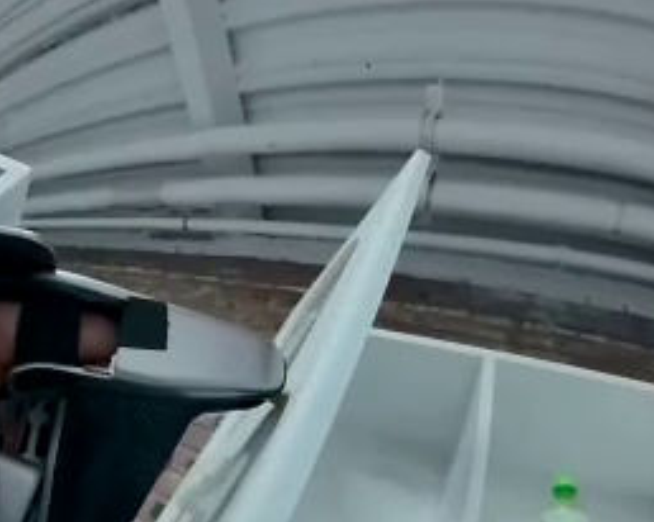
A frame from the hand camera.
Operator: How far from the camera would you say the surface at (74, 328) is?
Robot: About 10.4 cm
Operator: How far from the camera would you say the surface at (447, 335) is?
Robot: About 95.9 cm
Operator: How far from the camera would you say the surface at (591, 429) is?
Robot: About 47.0 cm
